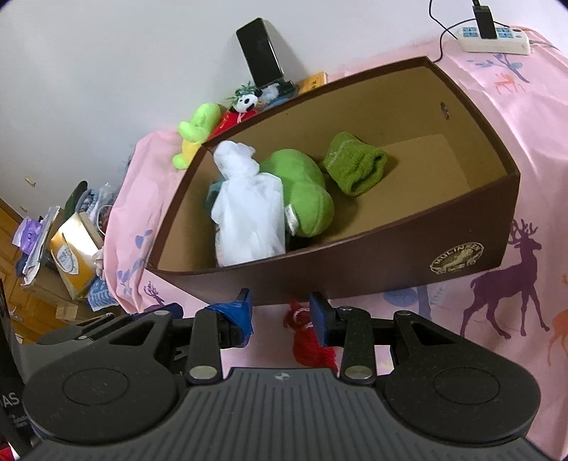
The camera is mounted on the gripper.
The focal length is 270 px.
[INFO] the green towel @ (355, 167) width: 6.7 centimetres
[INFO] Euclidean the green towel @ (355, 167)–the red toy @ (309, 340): 17.5 centimetres
